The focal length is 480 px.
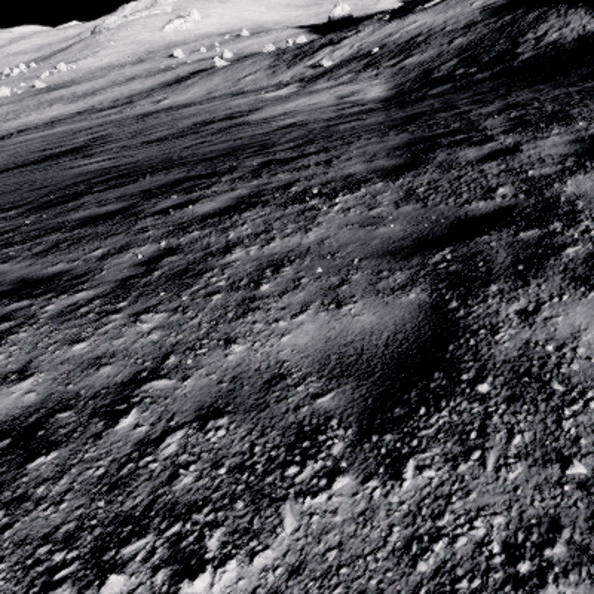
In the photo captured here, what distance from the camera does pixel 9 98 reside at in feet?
267

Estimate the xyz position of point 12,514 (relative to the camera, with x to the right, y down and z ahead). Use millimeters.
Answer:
(-1116, 865, 2099)

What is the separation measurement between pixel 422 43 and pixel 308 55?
14208mm

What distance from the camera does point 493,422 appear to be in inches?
70.8

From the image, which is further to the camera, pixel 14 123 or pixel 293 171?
pixel 14 123

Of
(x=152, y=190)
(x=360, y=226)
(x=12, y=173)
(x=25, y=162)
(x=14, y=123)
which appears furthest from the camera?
(x=14, y=123)

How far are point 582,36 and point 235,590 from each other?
23.4 m

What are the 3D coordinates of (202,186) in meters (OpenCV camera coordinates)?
(-1.38, -1.69, 7.42)

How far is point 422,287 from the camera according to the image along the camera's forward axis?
2861 mm

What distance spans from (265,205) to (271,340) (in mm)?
3069

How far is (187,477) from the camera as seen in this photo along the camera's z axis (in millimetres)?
2012

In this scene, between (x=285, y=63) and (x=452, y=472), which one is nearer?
(x=452, y=472)

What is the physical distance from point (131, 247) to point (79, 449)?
313cm

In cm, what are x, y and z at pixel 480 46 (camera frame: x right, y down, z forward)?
(924, -1259, 2249)

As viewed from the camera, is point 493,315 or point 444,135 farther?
point 444,135

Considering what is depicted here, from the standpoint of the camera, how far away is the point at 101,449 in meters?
2.31

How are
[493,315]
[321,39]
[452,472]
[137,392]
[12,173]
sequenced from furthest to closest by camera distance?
[321,39] > [12,173] > [137,392] > [493,315] > [452,472]

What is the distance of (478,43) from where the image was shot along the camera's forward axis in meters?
23.2

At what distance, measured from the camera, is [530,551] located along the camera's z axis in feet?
4.42

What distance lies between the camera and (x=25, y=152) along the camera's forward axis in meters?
26.6

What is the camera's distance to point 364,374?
228 centimetres

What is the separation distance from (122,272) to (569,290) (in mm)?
3636

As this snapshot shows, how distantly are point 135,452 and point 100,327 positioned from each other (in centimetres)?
148
